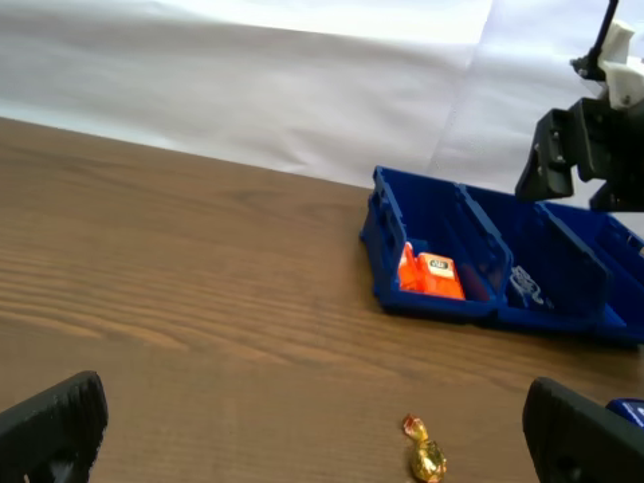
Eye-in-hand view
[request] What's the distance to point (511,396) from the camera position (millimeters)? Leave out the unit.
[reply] 349
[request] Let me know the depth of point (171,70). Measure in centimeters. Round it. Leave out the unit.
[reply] 54
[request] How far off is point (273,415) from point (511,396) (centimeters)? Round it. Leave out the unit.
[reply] 19
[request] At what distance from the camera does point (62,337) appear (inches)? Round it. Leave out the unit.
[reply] 12
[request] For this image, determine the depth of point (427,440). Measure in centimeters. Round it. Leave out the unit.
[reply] 28
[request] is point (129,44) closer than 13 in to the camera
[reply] no
